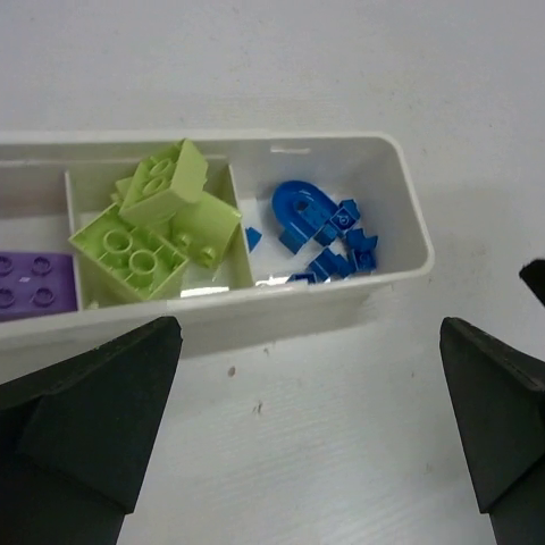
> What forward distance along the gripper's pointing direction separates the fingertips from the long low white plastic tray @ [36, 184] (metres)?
About 0.103m.
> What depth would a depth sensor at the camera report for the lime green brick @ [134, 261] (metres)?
About 0.220m.
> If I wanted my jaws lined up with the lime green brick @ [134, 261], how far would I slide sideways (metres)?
0.093m to the left.
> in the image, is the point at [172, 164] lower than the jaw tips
No.
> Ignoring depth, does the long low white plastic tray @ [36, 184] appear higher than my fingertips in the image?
Yes.
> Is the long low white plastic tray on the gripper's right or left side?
Left.
